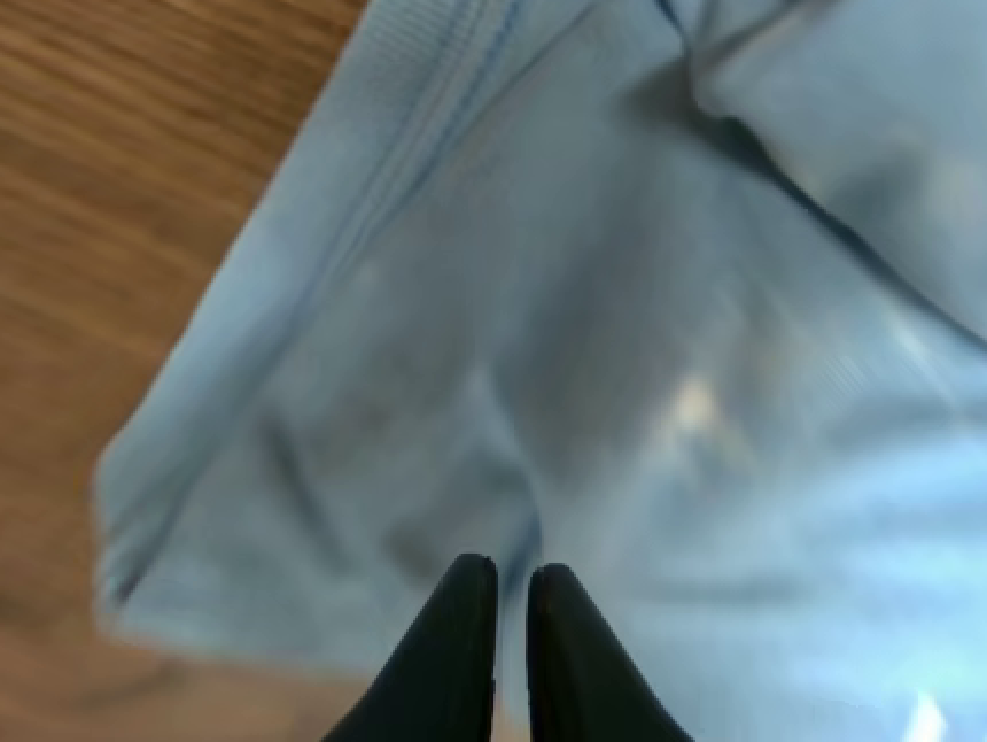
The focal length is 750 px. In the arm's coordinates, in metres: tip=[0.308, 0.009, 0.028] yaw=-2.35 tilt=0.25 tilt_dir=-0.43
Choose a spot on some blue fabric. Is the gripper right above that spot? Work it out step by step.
Blue fabric: pixel (726, 302)
Going straight down, the gripper lands at: (531, 468)
Gap right in the image ≈ 0.033 m
Gap up in the image ≈ 0.031 m
Image right, in the arm's axes = (cos(yaw), sin(yaw)) = (cos(-2.35), sin(-2.35)) = (-0.703, -0.711)
Image up, in the arm's axes = (-sin(yaw), cos(yaw)) = (0.711, -0.703)
Move = gap right × image right + gap up × image up = 0.033 × (-0.703, -0.711) + 0.031 × (0.711, -0.703) = (-0.001, -0.045) m
Goal = tip + move = (0.308, 0.009) + (-0.001, -0.045) = (0.307, -0.036) m
Distance to move = √((-0.001)² + (-0.045)²) = 0.045 m
Lined up (within 0.02 m)? 0.045 ≥ 0.02, so no
